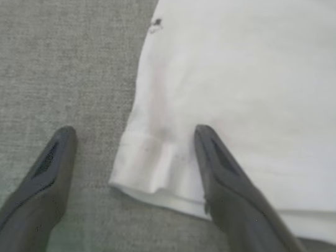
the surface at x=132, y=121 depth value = 3.9 in
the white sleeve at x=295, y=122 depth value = 4.1 in
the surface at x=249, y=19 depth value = 4.7 in
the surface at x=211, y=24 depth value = 4.6 in
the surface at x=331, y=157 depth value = 4.0 in
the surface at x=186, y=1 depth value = 4.8 in
